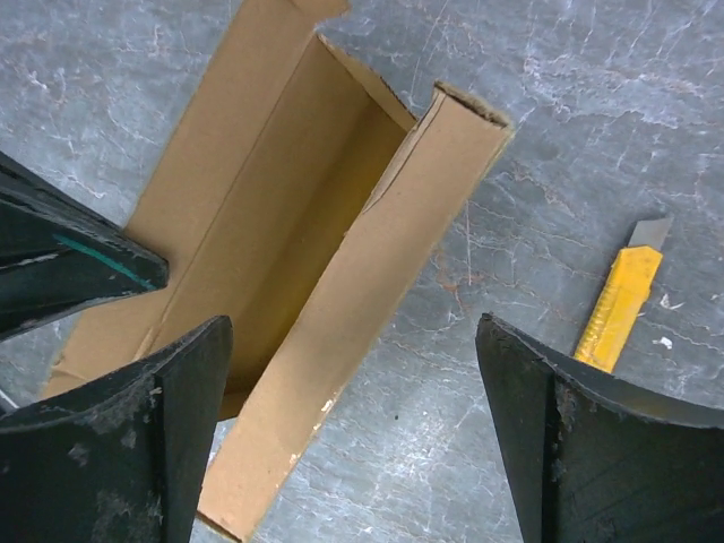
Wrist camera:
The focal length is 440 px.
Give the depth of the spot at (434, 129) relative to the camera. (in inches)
That's 5.9 in.
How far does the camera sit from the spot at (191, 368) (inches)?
It's 4.3 in away.
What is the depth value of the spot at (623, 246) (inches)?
10.6 in, roughly.
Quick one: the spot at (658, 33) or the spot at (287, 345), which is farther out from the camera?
The farther one is the spot at (658, 33).
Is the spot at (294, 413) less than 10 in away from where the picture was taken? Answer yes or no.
Yes.
